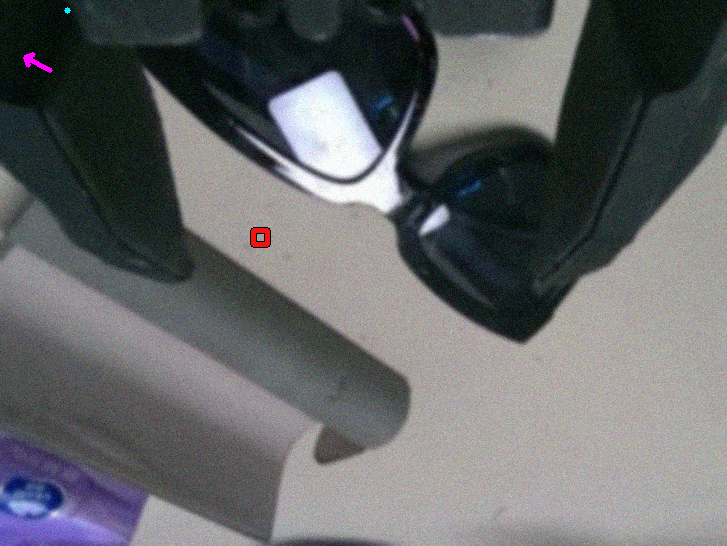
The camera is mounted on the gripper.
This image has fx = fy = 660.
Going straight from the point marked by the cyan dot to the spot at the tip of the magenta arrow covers 1.1 cm.
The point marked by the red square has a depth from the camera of 21.7 cm.
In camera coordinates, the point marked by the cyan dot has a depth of 9.0 cm.
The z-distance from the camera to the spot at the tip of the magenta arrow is 8.4 cm.
